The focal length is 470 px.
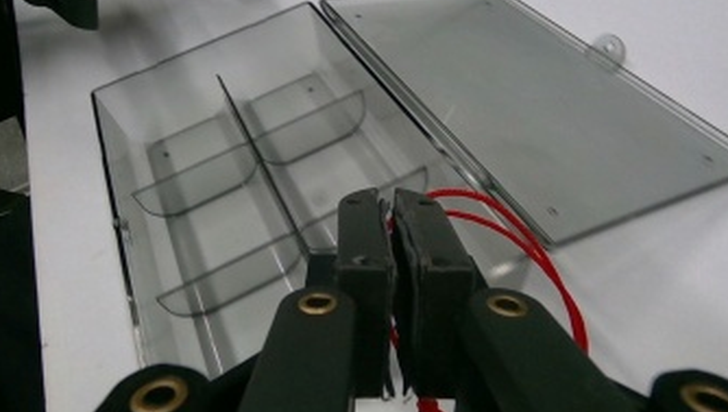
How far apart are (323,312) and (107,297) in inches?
7.07

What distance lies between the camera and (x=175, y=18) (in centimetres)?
33.9

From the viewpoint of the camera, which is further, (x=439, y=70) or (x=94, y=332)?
(x=439, y=70)

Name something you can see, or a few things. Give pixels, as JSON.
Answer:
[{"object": "red wire", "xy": [530, 247]}]

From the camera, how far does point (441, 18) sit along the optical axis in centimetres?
28.7

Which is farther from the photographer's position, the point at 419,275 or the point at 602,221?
the point at 602,221

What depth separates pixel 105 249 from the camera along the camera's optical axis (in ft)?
0.734

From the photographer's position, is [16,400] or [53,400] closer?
[53,400]

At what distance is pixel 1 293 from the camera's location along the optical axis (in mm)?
275

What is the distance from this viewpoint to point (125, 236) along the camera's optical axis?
0.171m

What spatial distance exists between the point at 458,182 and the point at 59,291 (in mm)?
187

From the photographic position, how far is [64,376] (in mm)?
188

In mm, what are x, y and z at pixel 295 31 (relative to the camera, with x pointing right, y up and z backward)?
(-38, 95, -253)

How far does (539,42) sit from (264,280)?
194 mm

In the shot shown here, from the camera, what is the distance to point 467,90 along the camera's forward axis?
0.815ft

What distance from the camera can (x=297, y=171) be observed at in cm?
23.4

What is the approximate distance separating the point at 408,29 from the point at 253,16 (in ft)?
0.372

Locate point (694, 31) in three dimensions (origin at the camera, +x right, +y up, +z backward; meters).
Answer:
(0.170, 0.090, -0.251)
